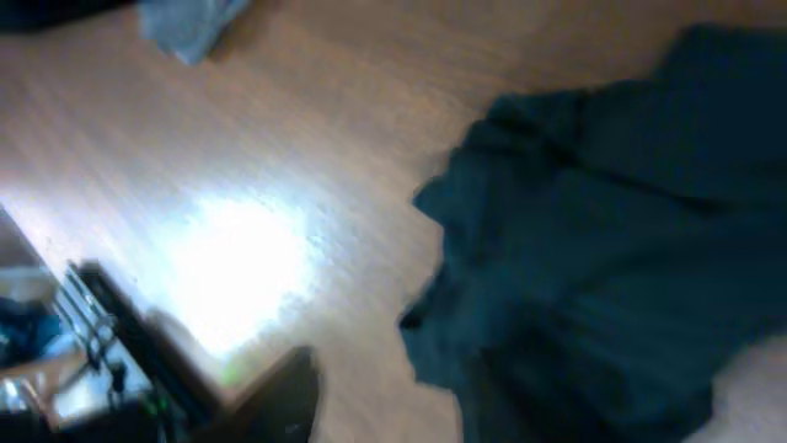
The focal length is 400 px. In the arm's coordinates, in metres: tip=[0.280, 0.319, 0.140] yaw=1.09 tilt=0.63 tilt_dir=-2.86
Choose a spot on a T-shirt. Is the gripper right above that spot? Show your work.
T-shirt: at (578, 246)
Spot straight below the gripper: (498, 290)
Gap right in the image ~ 0.039 m
Gap up in the image ~ 0.023 m
Image right, in the arm's axes = (cos(yaw), sin(yaw)) = (cos(1.09), sin(1.09)) = (0.462, 0.887)
Image up, in the arm's axes = (-sin(yaw), cos(yaw)) = (-0.887, 0.462)
Move = gap right * image right + gap up * image up = 0.039 * (0.462, 0.887) + 0.023 * (-0.887, 0.462) = (-0.002, 0.045) m
New position = tip + move = (0.280, 0.319) + (-0.002, 0.045) = (0.278, 0.364) m
Distance to move = sqrt((-0.002)**2 + 0.045**2) = 0.045 m
Lined up (within 0.02 m)? 0.045 >= 0.02, so no
